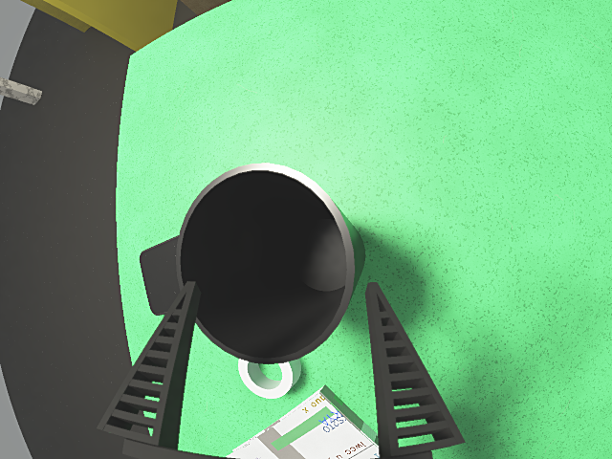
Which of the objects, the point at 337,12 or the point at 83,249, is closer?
the point at 337,12

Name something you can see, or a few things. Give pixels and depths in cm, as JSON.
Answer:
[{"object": "cup", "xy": [269, 262], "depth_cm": 21.1}]

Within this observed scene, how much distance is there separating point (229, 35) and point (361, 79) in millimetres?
162

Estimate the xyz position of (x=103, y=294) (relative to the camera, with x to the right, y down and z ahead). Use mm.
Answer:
(-981, 313, 1244)

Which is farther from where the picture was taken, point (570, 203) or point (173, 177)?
point (173, 177)

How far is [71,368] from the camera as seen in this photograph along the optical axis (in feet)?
4.595

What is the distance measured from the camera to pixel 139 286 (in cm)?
30.5

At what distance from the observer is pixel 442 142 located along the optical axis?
207mm

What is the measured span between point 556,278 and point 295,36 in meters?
0.305

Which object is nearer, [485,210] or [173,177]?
[485,210]

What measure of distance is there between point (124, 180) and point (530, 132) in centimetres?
41.2

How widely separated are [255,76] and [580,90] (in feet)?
0.971

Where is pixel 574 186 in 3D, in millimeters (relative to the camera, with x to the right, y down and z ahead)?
(204, -32, 169)

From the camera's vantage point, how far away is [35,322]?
1605 millimetres

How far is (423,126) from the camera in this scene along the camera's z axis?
212mm

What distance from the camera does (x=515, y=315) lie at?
0.183 m

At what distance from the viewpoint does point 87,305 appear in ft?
4.272

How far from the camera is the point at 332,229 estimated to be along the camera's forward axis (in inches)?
9.04
